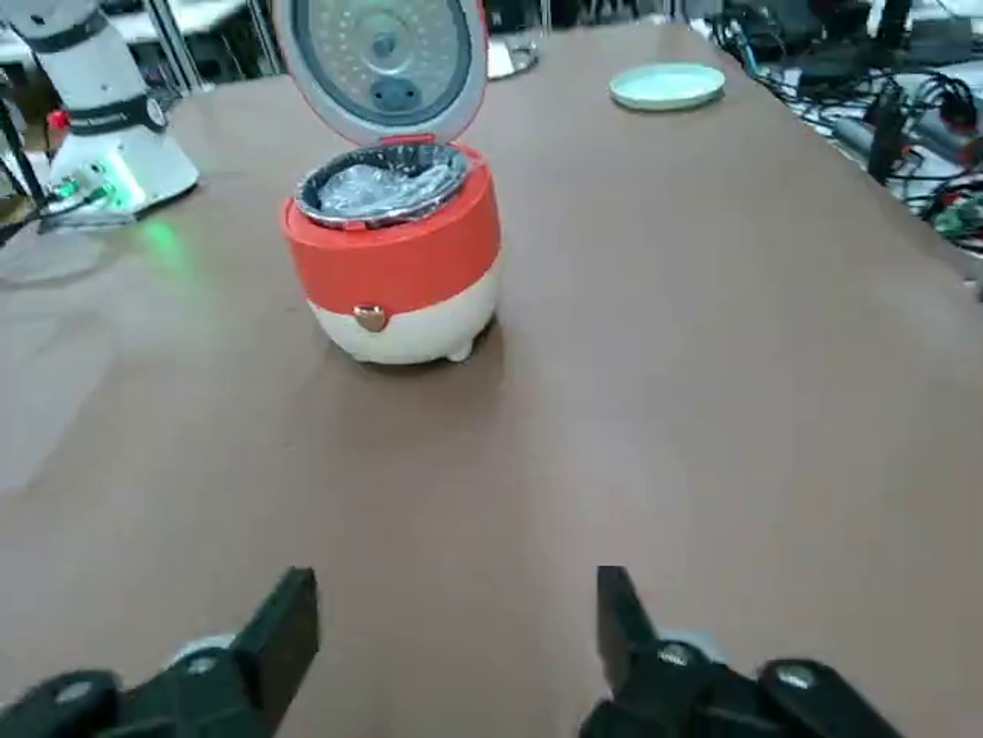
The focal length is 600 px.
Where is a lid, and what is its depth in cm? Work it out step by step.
Position in the image: (384, 68)
Edge pixels: (291, 73), (486, 73)
Span in pixels = 486 − 291 = 195 px
Real span ≈ 17.2 cm
Distance from the camera = focal length × real span ÷ span in pixels = 600 × 17.2 ÷ 195 = 52.9 cm
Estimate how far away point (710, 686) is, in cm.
9.5
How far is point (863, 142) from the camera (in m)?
0.754
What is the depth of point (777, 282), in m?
0.572
